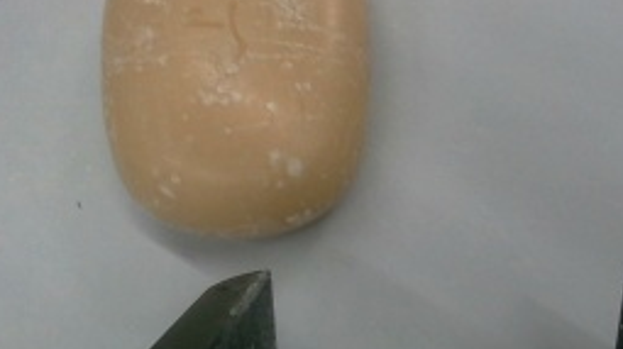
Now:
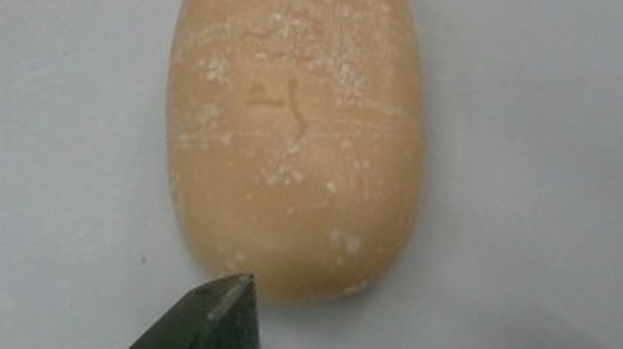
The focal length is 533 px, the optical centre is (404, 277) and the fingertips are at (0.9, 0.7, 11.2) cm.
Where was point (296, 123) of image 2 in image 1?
[235, 44]
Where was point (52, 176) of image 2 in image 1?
out of view
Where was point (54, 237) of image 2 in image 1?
out of view
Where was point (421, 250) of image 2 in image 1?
[371, 189]
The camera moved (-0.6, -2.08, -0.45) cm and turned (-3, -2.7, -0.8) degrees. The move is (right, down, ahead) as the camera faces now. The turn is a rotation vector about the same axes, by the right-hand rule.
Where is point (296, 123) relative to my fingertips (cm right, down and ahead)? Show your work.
Match in image 1: (235, 44)
Lens distortion: small
Without the rotation = (235, 44) rotated by (3, 2.7, 0.8) degrees = (262, 11)
Disparity in y = 11 - 123 = -112 px
Pixels from centre = 11 - 277 = -266 px
Depth = (focal length * move down - pixels from centre * move ahead) / disparity = (533 * (-2.08) - (-266) * (-0.45)) / (-112) = (-1108.64 - 119.7) / (-112) = -1228.34 / (-112) = 11.0 cm
Right of the camera = (x - centre x) * depth / focal length = (296 - 404) * 11.0 / 533 = -2.2 cm
Down from the camera = (y - centre y) * depth / focal length = (123 - 277) * 11.0 / 533 = -3.2 cm
Offset = (right, down, depth) - fingertips = (-2.2, -3.2, 11.0) - (0.9, 0.7, 11.2) = (-3.1, -3.9, -0.2) cm
Between the fingers? no
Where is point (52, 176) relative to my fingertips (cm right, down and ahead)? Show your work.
Match in image 1: out of view, so can't triangulate
Depth by eye ~ 13.7 cm
Right of the camera = (x - centre x) * depth / focal length = (52 - 404) * 13.7 / 533 = -9.0 cm
Down from the camera = (y - centre y) * depth / focal length = (176 - 277) * 13.7 / 533 = -2.6 cm
Offset = (right, down, depth) - fingertips = (-9.0, -2.6, 13.7) - (0.9, 0.7, 11.2) = (-9.9, -3.3, 2.5) cm
Between the fingers? no
